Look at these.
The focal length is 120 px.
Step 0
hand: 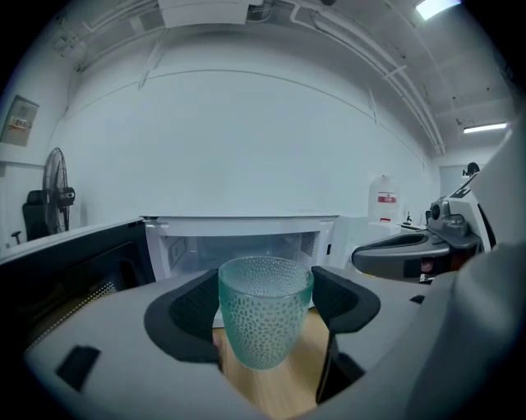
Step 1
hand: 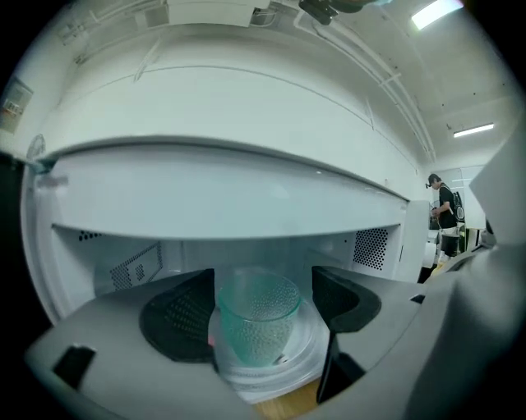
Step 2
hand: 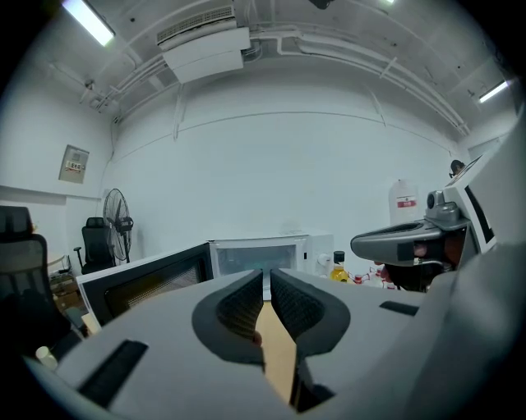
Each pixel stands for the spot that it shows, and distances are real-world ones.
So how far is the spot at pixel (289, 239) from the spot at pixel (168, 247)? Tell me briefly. Roughly 135.3 cm in a straight line.
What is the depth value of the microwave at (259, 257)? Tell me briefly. The microwave at (259, 257) sits about 66.1 cm away.
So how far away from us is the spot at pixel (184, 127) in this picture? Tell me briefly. Depth: 116.9 cm.
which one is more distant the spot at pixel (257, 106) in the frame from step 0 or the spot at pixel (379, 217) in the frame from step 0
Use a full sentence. The spot at pixel (379, 217) in the frame from step 0 sits farther back.
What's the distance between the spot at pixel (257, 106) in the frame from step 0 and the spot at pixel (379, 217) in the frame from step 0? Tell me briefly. Close to 150.3 cm.
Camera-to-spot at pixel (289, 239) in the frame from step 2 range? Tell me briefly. Estimated at 39.7 cm.
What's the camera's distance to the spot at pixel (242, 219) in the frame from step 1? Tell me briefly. Its depth is about 3.9 cm.
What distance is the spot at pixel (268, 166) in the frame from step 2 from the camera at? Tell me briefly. 108.6 cm, roughly.
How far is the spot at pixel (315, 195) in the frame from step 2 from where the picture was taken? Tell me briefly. Looks like 104.7 cm.
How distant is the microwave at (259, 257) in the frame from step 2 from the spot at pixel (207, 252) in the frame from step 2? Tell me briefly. I get 35.7 cm.
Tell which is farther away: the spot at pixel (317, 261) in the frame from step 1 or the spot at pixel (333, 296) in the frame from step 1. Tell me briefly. The spot at pixel (317, 261) in the frame from step 1.
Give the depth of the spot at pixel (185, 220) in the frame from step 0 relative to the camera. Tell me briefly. Estimated at 15.8 cm.
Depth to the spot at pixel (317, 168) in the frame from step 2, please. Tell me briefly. It's about 105.8 cm away.
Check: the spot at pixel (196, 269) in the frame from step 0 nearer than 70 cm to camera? Yes.
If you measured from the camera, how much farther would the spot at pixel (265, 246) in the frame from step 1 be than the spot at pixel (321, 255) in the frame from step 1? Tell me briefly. Roughly 10.6 cm farther from the camera.
